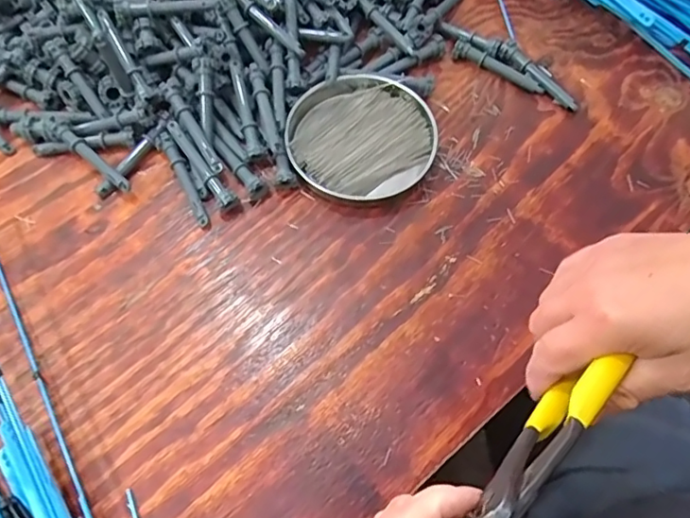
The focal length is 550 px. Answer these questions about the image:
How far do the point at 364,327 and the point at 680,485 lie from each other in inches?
11.95

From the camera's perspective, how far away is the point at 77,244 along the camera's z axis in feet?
1.537

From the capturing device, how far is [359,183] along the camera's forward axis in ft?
1.593

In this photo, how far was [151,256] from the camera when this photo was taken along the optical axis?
46.3 cm

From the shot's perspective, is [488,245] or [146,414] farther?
[488,245]

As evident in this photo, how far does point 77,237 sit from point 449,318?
32.0 cm

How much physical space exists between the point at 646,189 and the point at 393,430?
1.030ft

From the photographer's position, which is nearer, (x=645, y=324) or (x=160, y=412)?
(x=645, y=324)

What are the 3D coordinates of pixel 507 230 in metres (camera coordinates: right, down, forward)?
(0.140, -0.025, 0.475)

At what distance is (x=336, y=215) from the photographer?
0.481 m

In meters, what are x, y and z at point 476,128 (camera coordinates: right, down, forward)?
(0.125, -0.124, 0.522)

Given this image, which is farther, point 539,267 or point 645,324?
point 539,267

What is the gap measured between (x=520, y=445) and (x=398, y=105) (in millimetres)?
348

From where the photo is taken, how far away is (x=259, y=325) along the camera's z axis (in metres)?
0.439

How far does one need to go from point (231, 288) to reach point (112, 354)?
0.103 meters

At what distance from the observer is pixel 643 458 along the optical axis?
50.4cm

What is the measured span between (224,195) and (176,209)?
0.049 meters

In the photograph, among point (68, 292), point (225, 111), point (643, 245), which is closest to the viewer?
point (643, 245)

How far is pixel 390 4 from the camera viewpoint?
1.833 ft

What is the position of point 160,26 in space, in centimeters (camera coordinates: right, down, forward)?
(-17.6, -22.1, 52.5)

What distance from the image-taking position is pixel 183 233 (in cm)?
47.3

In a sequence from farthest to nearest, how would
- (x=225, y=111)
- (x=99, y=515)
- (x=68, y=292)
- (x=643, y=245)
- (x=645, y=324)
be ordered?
1. (x=225, y=111)
2. (x=68, y=292)
3. (x=99, y=515)
4. (x=643, y=245)
5. (x=645, y=324)

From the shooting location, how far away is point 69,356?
0.427m
